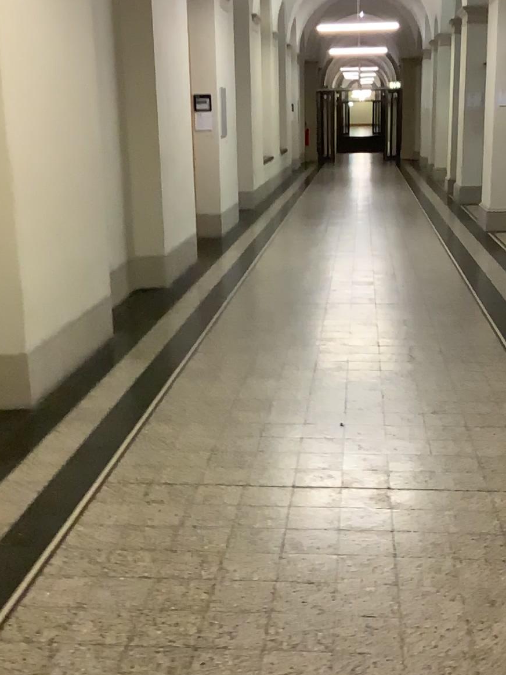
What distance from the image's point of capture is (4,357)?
4.90 meters

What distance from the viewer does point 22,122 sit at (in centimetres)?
483

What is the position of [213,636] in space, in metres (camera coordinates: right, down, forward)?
(-0.12, 0.88, 2.75)

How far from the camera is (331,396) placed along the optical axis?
4.95m

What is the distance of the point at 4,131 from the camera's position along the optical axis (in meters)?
4.70

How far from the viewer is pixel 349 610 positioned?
2.88m

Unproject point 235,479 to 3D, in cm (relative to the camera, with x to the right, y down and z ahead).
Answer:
(-7, 60, 392)

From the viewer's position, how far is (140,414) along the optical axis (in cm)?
473

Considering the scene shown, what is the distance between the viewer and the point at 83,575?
3.13m

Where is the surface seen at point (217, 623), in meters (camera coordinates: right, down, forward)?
(-0.11, 0.87, 2.82)

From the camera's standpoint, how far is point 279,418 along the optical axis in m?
4.64

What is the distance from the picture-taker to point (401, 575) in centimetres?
308
